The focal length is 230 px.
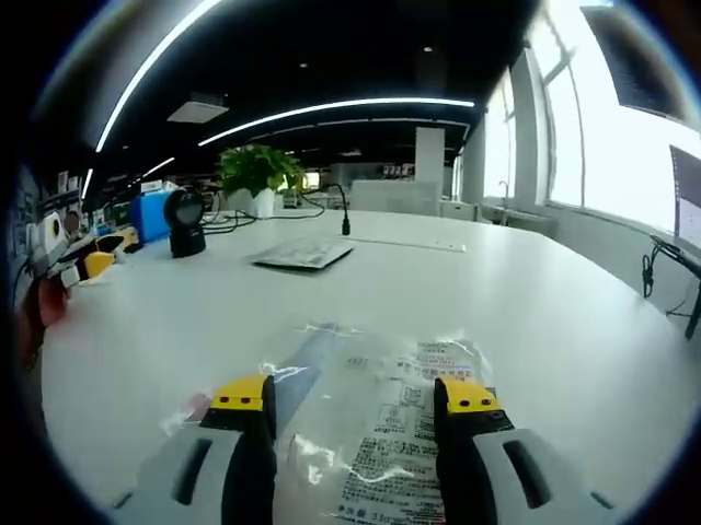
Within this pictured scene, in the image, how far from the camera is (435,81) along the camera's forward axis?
254.9 cm

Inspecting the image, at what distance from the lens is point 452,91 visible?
2751 millimetres

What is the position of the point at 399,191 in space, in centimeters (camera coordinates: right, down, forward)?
(17.0, -38.3, 108.1)

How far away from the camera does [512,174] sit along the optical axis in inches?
85.92

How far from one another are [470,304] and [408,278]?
0.294ft

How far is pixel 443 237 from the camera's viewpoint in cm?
53.5

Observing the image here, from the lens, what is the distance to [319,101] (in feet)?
10.838

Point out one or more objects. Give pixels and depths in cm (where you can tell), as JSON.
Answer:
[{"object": "black scanner", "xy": [185, 222], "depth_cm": 34.7}, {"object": "clear plastic packet", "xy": [372, 422]}, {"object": "potted plant", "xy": [257, 174], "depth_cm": 75.8}, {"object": "white worktop", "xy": [548, 317], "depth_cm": 19.2}]

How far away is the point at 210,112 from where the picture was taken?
2.634 metres

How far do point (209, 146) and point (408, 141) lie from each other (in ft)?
16.225

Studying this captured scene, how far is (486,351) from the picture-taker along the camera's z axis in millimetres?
153

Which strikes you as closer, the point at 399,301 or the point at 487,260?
the point at 399,301

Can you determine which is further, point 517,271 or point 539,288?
point 517,271

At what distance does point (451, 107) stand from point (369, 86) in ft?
5.594

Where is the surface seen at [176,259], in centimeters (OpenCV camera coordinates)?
(-36.4, -2.1, 34.3)

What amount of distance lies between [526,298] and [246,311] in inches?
12.44

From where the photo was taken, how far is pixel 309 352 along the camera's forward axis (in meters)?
0.152

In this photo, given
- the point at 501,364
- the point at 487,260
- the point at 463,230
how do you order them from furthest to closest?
the point at 463,230
the point at 487,260
the point at 501,364
